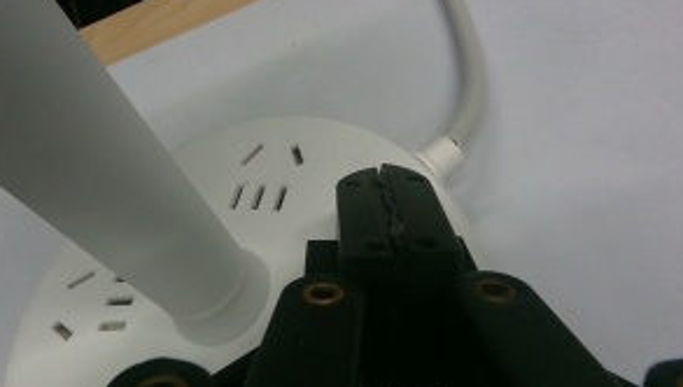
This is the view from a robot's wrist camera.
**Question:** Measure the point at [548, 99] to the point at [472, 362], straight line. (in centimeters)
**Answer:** Around 12.1 centimeters, point to point.

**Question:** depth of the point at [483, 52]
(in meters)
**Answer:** The camera is 0.186 meters from the point at [483, 52].

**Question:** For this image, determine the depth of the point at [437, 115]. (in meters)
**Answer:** About 0.172 meters from the camera.

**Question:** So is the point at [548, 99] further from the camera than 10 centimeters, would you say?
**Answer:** yes

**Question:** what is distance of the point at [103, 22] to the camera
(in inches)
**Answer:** 12.6 inches or so.

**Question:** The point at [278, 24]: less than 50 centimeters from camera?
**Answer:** yes

